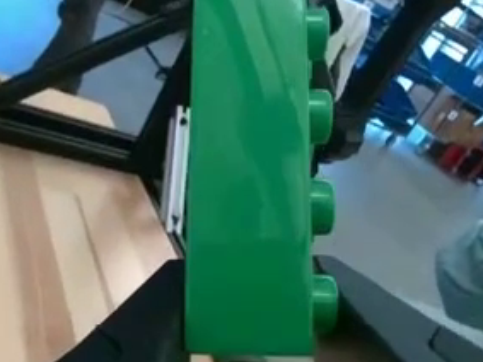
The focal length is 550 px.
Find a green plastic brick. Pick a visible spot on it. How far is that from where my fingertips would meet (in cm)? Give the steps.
Where the fingertips would meet: pixel (254, 283), depth ≈ 11.0 cm
Green plastic brick: pixel (258, 301), depth ≈ 8.6 cm
Forward = object depth - fingertip depth = 8.6 - 11.0 = -2.4 cm
Right of the fingertips ≈ -0.2 cm
Down from the fingertips ≈ -0.1 cm
Straight-line distance = sqrt(forward^2 + right^2 + down^2) = sqrt((-2.4)^2 + (-0.2)^2 + (-0.1)^2) = 2.4 cm
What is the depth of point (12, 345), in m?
0.394
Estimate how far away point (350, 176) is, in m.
4.028
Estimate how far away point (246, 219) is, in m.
0.089
